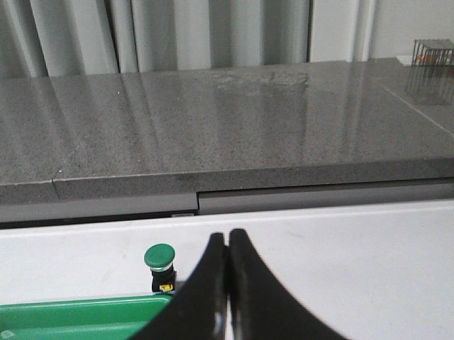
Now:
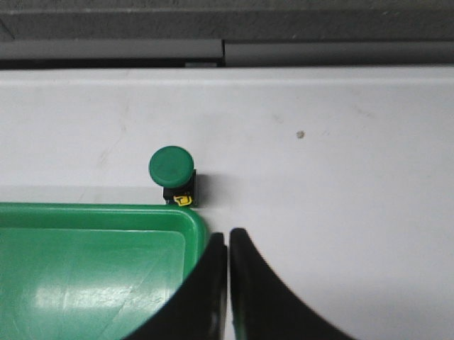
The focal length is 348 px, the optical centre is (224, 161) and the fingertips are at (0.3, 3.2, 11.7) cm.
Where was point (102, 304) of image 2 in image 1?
out of view
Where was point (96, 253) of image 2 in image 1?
out of view
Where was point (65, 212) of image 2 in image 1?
[76, 306]
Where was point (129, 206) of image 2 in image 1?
[126, 297]
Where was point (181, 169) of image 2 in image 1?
[166, 255]
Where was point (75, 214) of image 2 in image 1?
[83, 308]
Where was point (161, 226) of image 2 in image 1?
[149, 316]
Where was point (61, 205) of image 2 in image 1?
[73, 302]
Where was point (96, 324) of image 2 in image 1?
out of view
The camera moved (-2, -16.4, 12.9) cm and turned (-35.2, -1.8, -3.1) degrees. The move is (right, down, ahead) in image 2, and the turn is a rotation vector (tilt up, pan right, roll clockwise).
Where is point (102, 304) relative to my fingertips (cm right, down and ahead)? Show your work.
Same point in image 1: out of view, so can't triangulate
Depth ~ 32.1 cm
Right of the camera ~ -11.1 cm
Down from the camera ~ 13.1 cm
Offset = (right, down, depth) - fingertips = (-11.1, 13.1, 32.1) - (0.3, 3.2, 11.7) = (-11.4, 9.9, 20.4) cm
Would closing now pinch that exact spot? no
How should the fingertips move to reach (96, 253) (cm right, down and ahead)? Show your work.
Same point in image 1: out of view, so can't triangulate
Depth ~ 33.9 cm
Right of the camera ~ -12.3 cm
Down from the camera ~ 8.9 cm
Offset = (right, down, depth) - fingertips = (-12.3, 8.9, 33.9) - (0.3, 3.2, 11.7) = (-12.6, 5.7, 22.2) cm
Would closing now pinch that exact spot? no
